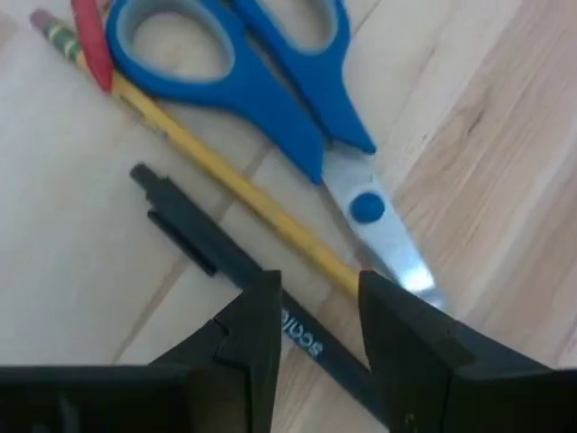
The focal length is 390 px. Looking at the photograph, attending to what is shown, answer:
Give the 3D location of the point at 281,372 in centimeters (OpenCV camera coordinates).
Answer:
(-0.2, 5.0, 12.6)

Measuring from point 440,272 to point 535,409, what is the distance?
0.095 meters

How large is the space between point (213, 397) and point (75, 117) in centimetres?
12.2

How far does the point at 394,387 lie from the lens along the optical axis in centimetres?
8.0

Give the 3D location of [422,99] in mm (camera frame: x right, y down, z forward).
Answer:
(48, -42, 140)

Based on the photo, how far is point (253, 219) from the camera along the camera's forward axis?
0.428 ft

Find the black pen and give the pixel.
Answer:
[248,283]

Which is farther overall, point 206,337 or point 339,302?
point 339,302

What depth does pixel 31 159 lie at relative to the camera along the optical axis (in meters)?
0.128

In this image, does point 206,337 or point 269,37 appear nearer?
point 206,337

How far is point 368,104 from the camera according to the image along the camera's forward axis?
139 mm

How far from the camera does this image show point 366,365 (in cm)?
12.8

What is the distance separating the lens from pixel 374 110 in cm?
13.9

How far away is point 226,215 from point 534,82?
12.2cm

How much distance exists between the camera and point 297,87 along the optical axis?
13.1 centimetres

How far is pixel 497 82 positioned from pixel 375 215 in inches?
2.80

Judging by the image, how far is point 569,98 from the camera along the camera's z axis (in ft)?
0.474
